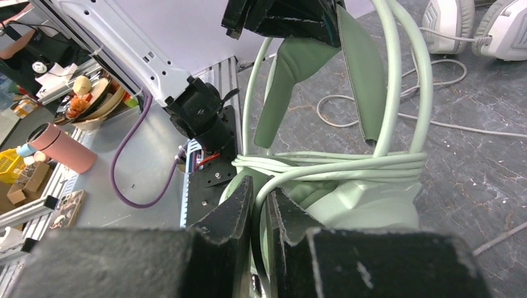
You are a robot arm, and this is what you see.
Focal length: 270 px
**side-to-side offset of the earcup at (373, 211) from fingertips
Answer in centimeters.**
right: 5.9 cm

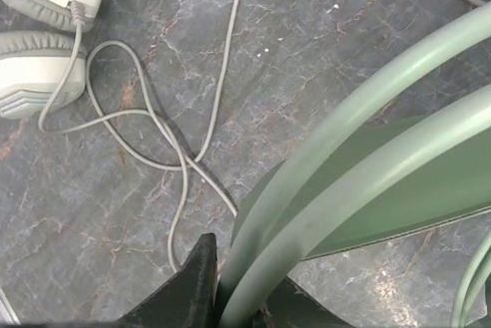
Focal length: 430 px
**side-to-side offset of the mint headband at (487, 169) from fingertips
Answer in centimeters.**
right: 5.6 cm

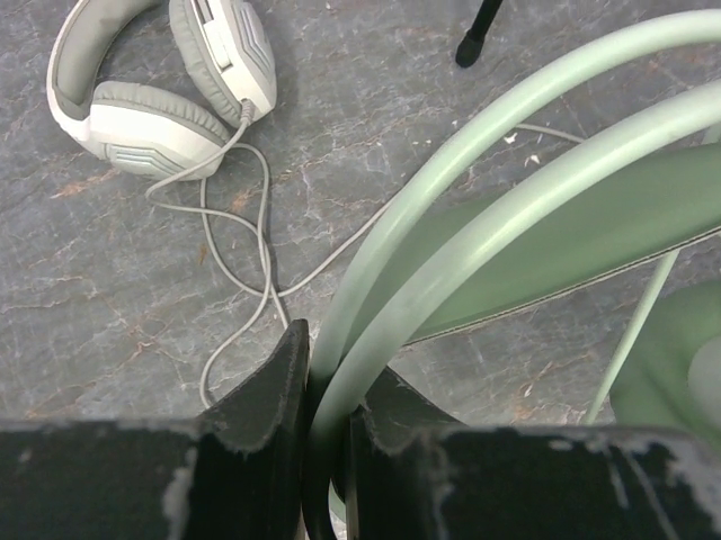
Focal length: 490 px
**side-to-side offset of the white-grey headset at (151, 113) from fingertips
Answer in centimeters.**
left: 12.2 cm

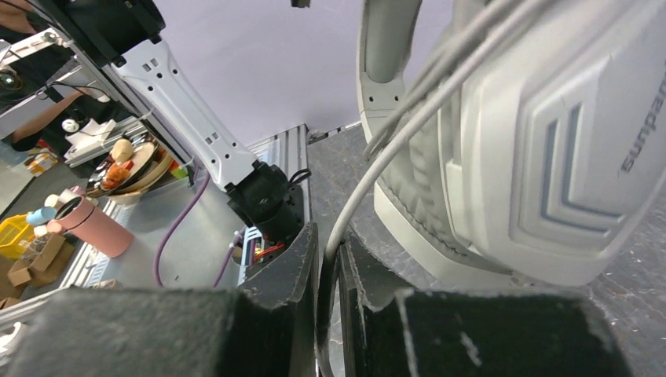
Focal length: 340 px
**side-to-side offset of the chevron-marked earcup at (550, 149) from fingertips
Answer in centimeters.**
right: 6.4 cm

